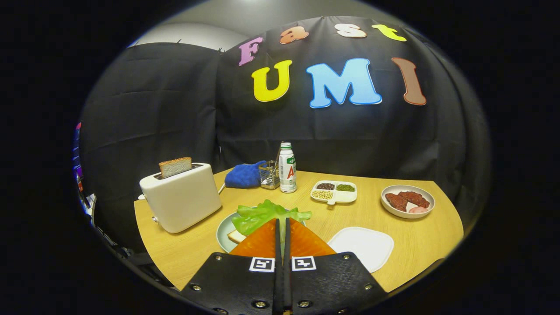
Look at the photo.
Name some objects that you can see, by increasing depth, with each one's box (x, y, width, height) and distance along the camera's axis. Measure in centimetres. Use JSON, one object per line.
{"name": "white bread slice", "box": [228, 230, 18, 14], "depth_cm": 26.1}
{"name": "white toaster", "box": [140, 163, 82, 70], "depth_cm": 26.7}
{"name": "white bread slice", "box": [159, 157, 33, 21], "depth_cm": 28.9}
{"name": "light green plate", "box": [216, 211, 24, 42], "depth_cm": 29.8}
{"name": "brown cooked meat", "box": [385, 193, 22, 19], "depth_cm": 32.4}
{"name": "white divided sauce dish", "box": [310, 180, 47, 25], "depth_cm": 44.0}
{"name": "blue letter", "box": [306, 58, 76, 50], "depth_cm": 48.2}
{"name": "white bottle", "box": [279, 142, 18, 51], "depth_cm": 49.7}
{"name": "metal wire basket", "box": [259, 161, 21, 28], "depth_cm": 56.6}
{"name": "blue cloth", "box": [224, 161, 42, 27], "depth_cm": 58.1}

